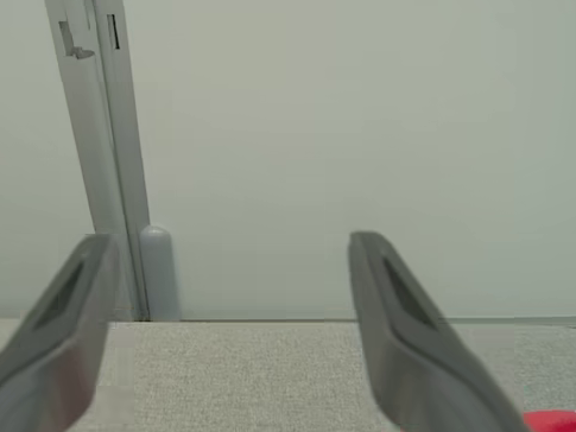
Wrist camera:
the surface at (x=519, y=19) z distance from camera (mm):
586
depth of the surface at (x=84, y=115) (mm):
587
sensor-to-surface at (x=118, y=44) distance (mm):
560
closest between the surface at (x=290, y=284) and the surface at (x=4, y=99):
surface at (x=4, y=99)
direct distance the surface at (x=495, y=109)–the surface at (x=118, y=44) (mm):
395
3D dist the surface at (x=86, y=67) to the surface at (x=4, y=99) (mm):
94
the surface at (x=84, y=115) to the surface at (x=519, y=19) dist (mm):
440
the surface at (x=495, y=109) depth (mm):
639
